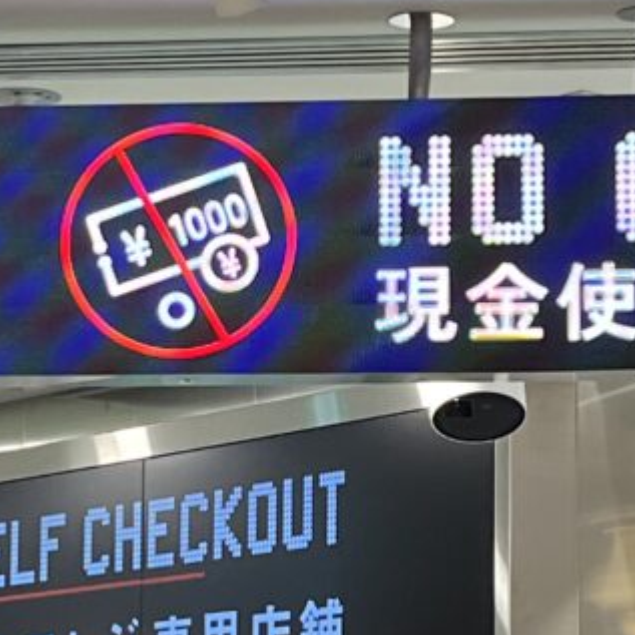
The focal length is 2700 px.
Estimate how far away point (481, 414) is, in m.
4.77
